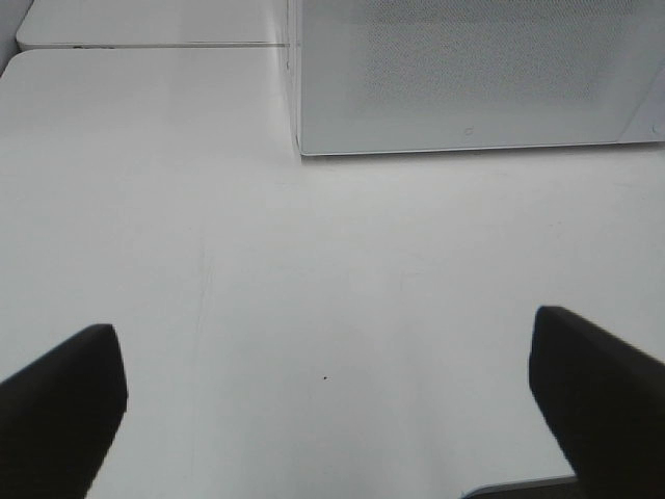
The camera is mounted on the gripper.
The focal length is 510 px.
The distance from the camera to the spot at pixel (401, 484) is 309 millimeters.
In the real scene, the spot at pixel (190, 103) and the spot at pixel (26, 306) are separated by 277 millimeters, point to point.
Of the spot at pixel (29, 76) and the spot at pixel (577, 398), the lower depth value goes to the spot at pixel (577, 398).
